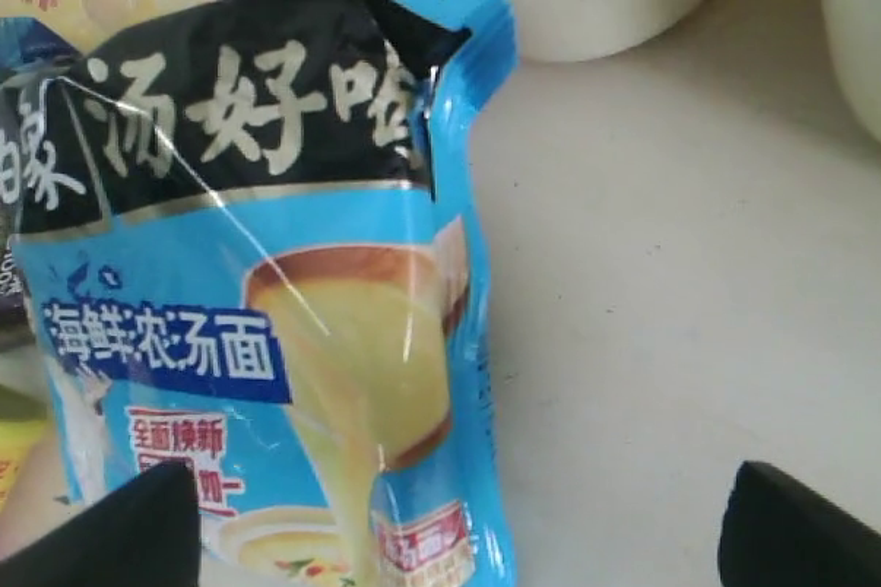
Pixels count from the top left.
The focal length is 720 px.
Operator: Could you estimate how far the blue noodle packet at pixel (292, 335) is from the fingertips of the gripper, in cm? Just the number.
Robot: 5.3
